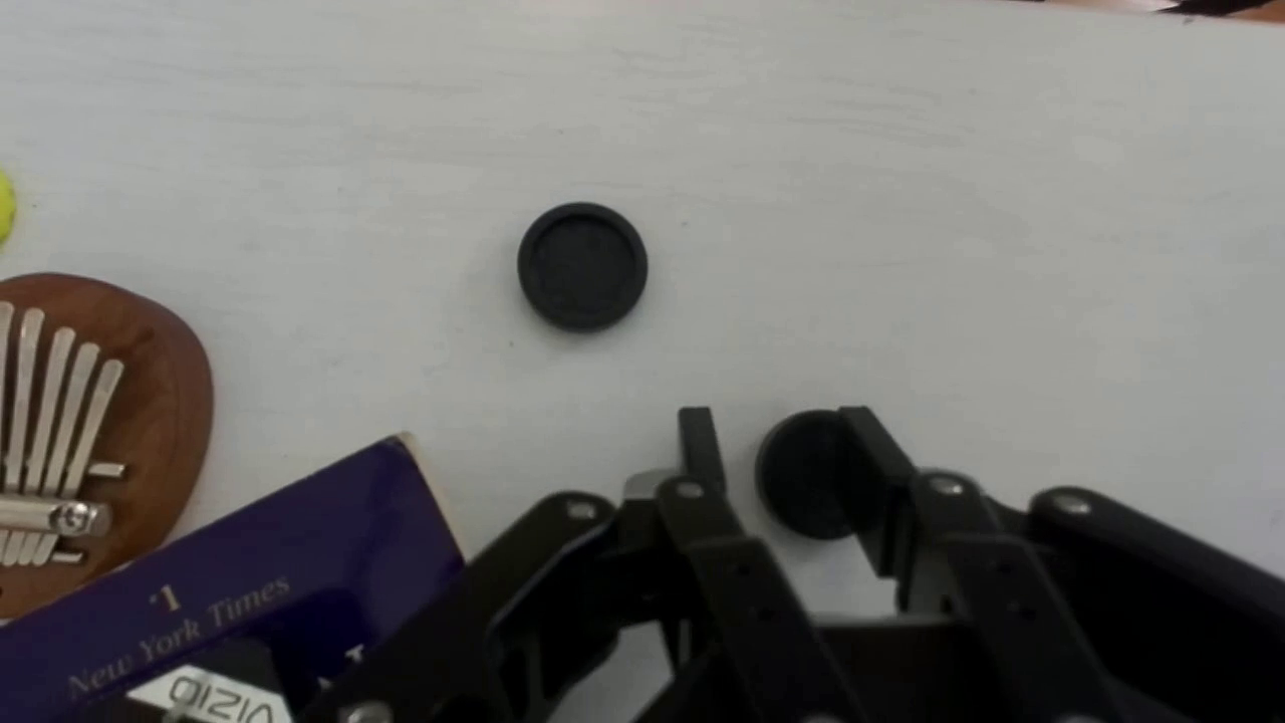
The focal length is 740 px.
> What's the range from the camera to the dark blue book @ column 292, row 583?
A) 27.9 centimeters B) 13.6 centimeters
B
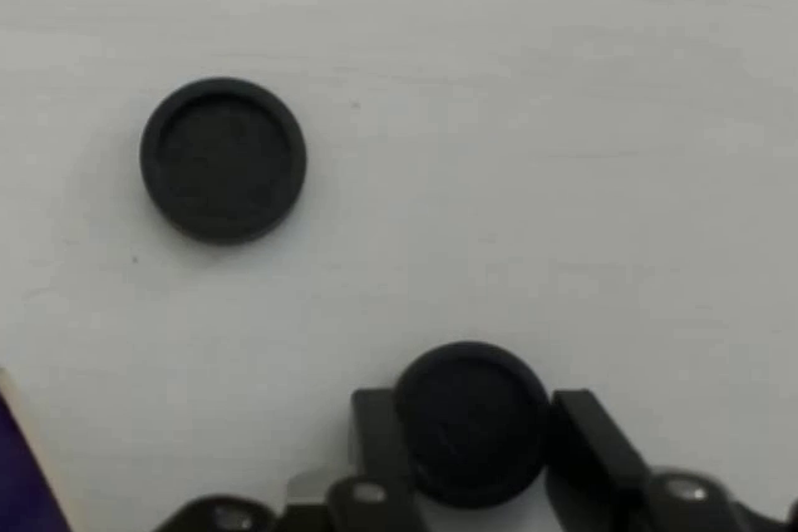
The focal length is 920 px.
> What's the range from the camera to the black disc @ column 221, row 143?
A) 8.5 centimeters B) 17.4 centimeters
B
